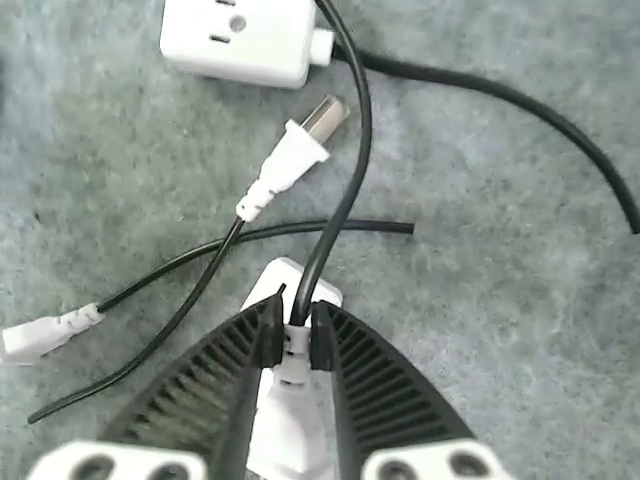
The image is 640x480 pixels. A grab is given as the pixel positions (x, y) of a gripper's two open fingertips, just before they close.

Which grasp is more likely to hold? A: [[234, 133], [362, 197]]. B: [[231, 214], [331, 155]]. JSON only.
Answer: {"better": "A", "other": "too_narrow"}

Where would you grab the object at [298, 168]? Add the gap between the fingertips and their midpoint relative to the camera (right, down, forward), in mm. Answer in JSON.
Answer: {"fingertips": [[195, 235], [250, 277]], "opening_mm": 27, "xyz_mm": [-41, 6, 173]}

